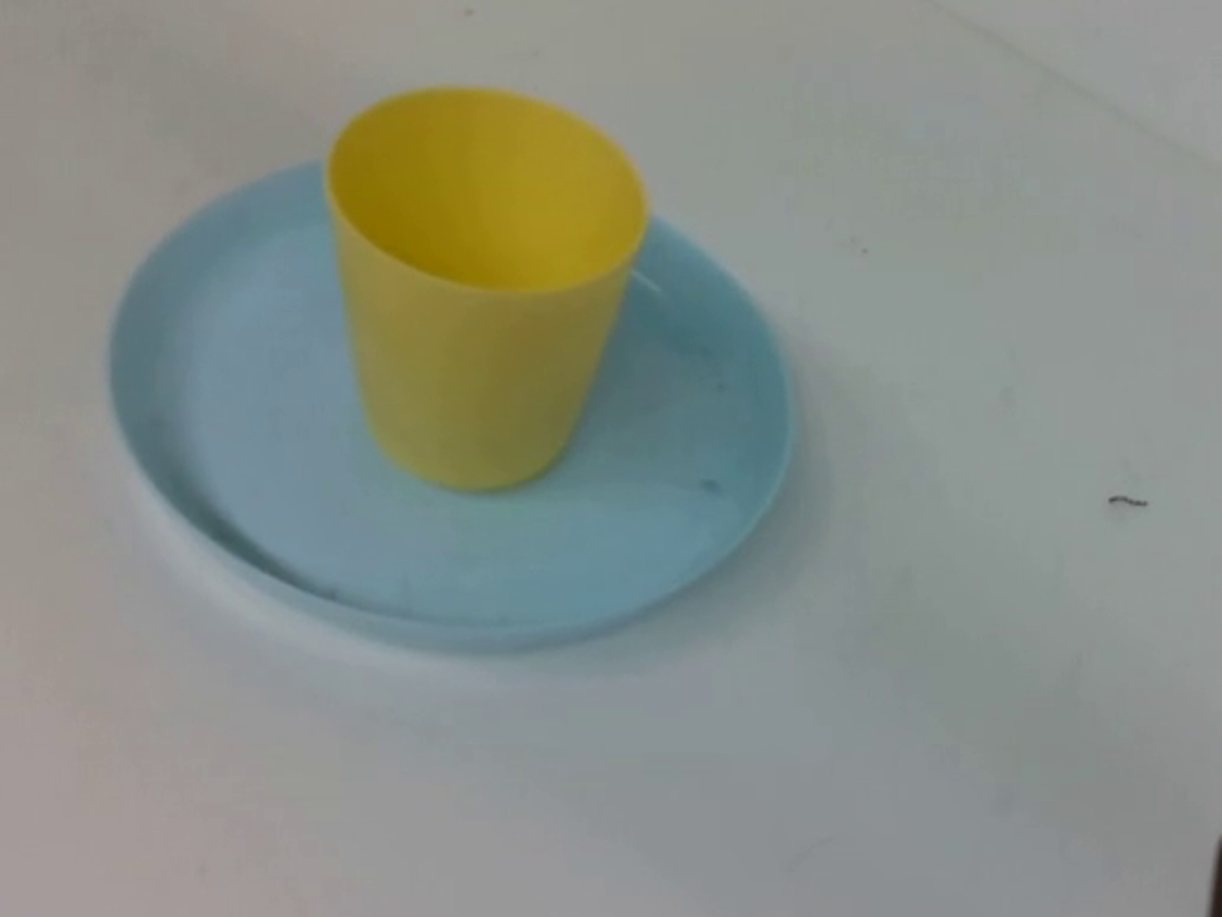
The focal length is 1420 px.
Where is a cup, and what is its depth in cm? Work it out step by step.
Position in the image: (485, 211)
Endpoints: (468, 89), (532, 476)
Span in the image = sqrt((532 - 468)^2 + (476 - 89)^2) = 392 px
Physical span: about 10.7 cm
Depth = focal length * physical span / span in the image = 1420 * 10.7 / 392 = 38.8 cm
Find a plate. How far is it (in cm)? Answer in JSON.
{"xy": [232, 393], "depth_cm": 41.0}
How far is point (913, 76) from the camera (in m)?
0.598
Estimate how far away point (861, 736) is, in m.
0.388
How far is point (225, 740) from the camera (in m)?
0.346
